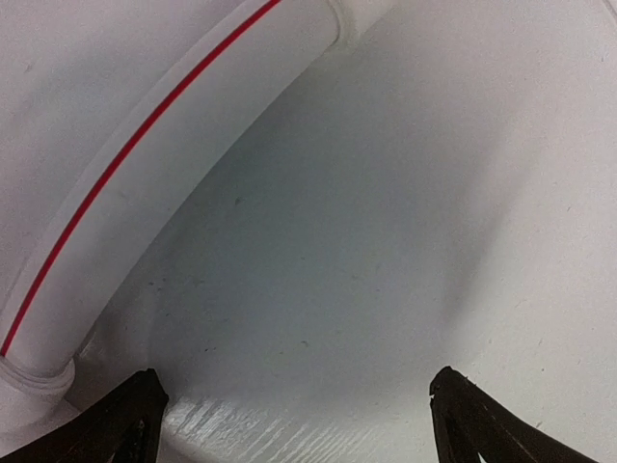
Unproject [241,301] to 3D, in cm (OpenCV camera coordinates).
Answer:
(-1.9, 2.5, 10.5)

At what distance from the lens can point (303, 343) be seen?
0.109m

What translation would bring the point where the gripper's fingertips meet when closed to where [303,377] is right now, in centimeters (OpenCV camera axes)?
(0.1, 0.3, 1.6)

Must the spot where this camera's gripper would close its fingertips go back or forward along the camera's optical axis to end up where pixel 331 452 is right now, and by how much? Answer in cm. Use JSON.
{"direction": "forward", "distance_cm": 2.1}

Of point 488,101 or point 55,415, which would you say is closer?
point 55,415

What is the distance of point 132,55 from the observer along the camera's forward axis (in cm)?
9.2

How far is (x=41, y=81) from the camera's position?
8.7 centimetres

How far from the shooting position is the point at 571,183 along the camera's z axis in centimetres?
12.6

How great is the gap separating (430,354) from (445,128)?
8.8 centimetres

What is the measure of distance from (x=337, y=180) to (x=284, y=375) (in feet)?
0.231

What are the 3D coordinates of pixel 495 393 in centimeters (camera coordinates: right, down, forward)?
(9.5, 8.2, 12.6)

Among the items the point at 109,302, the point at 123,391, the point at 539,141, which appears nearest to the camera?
the point at 123,391

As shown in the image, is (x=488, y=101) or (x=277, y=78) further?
(x=488, y=101)

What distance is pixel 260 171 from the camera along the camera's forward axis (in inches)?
4.06

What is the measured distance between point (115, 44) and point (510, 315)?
194mm

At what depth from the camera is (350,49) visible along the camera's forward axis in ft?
0.343

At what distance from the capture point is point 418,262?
11.4cm

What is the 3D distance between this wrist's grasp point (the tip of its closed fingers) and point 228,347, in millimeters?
29

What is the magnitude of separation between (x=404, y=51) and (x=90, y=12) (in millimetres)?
121

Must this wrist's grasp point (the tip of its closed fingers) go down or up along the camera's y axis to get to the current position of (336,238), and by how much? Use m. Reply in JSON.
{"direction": "up", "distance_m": 0.047}

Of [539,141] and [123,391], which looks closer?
[123,391]

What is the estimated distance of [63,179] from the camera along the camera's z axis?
9.1cm

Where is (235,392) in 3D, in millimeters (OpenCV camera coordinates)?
(-23, 60, 106)

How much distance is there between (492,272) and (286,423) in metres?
0.102

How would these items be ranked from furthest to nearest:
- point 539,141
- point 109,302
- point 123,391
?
point 539,141 > point 109,302 > point 123,391

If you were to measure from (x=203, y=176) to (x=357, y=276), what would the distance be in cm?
6.0

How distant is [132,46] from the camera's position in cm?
9.2
